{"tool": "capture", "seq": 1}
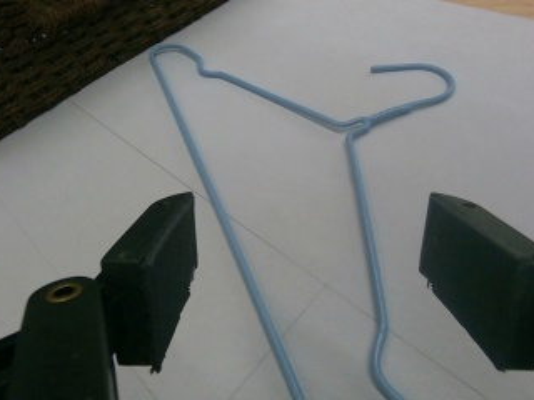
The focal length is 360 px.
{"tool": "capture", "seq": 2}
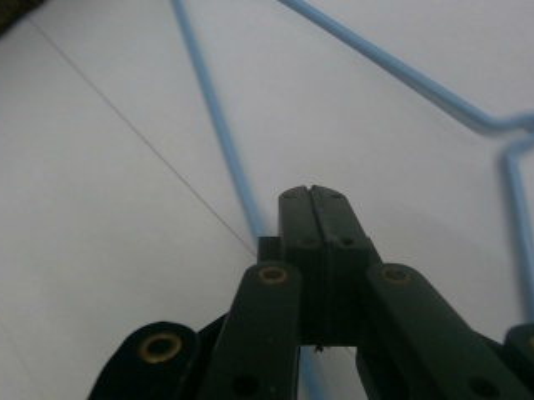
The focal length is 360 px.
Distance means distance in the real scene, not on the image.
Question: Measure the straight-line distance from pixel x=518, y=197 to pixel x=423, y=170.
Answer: About 1.3 inches, straight-line.

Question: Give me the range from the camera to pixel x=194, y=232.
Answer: Its depth is about 5.7 inches.

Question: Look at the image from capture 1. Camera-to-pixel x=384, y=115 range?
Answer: About 9.8 inches from the camera.

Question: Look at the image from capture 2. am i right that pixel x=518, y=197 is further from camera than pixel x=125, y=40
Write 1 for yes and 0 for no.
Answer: 0

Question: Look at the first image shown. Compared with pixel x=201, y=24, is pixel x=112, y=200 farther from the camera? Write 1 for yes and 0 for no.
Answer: 0

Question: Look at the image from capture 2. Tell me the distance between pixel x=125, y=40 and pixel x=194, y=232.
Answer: The distance is about 4.5 inches.

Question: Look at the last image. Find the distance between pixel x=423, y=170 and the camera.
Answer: It's about 5.4 inches away.

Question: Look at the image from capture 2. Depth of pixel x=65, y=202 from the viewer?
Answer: Roughly 6.4 inches.

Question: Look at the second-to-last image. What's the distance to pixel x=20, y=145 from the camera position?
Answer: Pixel x=20, y=145 sits about 11.6 inches away.

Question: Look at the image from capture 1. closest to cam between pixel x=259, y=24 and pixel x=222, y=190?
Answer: Pixel x=222, y=190, by the look of it.

